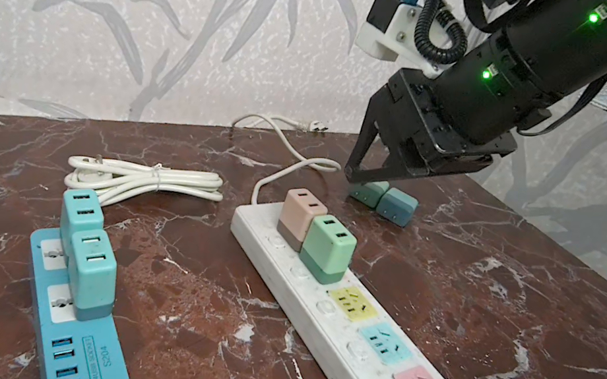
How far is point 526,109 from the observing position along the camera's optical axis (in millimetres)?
312

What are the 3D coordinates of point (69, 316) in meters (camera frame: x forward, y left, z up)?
(0.293, 0.166, -0.085)

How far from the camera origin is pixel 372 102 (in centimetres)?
36.2

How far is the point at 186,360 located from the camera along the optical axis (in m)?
0.34

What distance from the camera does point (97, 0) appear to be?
545 millimetres

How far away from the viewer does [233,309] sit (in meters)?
0.40

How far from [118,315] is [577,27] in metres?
0.36

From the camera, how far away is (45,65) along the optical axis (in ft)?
1.80

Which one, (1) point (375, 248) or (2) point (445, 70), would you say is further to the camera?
(1) point (375, 248)

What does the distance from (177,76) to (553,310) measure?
57.1 cm

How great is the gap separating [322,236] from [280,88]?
41.5 cm

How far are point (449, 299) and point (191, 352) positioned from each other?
1.017 ft

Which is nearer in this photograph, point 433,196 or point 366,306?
point 366,306

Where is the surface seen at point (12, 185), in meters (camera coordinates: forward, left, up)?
(0.418, 0.306, 0.003)

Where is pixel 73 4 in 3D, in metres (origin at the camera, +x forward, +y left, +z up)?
(0.532, 0.303, 0.228)

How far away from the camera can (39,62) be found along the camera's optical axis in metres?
0.54

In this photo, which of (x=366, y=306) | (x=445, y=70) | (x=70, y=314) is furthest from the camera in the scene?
(x=366, y=306)

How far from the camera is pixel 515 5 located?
0.999ft

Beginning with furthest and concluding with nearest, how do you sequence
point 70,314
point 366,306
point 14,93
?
point 14,93
point 366,306
point 70,314

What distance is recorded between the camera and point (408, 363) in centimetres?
38.5

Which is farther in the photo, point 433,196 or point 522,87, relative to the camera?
point 433,196

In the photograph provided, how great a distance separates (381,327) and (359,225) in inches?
7.92

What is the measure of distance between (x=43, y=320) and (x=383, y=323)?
27.9cm
